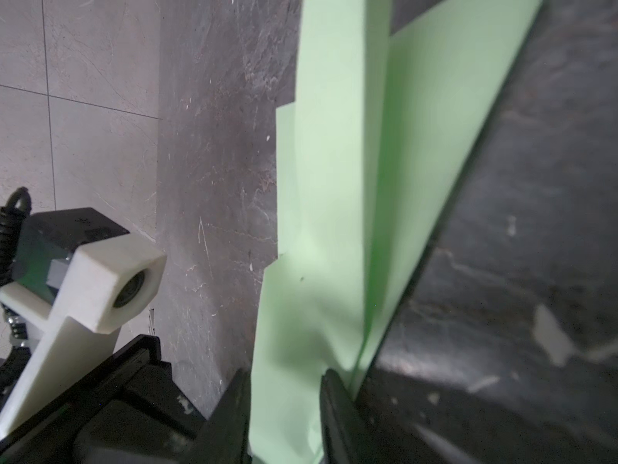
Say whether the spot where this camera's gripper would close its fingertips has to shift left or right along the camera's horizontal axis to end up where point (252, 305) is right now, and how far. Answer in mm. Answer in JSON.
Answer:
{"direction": "left", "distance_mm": 25}

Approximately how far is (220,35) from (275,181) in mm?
138

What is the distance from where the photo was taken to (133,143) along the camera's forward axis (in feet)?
1.732

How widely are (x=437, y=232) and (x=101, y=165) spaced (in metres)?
0.651

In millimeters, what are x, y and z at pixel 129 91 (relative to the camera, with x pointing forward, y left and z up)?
(504, 370, 270)

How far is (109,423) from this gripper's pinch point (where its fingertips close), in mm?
84

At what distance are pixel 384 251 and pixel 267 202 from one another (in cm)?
7.6

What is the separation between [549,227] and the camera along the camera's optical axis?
0.169 ft

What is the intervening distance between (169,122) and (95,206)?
11.93 inches

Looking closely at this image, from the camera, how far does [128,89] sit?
502 millimetres

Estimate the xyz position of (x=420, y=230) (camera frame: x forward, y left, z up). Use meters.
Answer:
(0.069, -0.028, 0.000)

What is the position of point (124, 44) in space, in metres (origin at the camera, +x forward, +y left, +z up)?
(0.482, 0.364, 0.346)

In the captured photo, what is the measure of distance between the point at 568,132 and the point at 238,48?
0.565 ft

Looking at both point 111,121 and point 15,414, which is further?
point 111,121

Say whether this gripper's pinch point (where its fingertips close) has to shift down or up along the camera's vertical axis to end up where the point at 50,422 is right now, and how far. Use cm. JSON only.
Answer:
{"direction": "down", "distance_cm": 2.6}

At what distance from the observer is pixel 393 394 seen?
0.253 feet

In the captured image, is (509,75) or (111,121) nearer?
(509,75)

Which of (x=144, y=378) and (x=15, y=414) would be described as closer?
(x=15, y=414)

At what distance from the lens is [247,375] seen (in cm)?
8.7

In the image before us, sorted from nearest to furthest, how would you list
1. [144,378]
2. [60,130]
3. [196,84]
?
[144,378]
[196,84]
[60,130]

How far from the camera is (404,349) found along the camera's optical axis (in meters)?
0.074

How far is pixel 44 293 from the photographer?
9.3cm

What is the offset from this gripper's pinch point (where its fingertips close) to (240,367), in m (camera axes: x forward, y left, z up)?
(0.073, 0.036, -0.032)

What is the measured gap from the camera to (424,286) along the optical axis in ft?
0.229

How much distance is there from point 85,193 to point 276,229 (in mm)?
586

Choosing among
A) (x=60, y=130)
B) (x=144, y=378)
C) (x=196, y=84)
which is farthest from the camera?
(x=60, y=130)

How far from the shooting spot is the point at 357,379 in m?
0.086
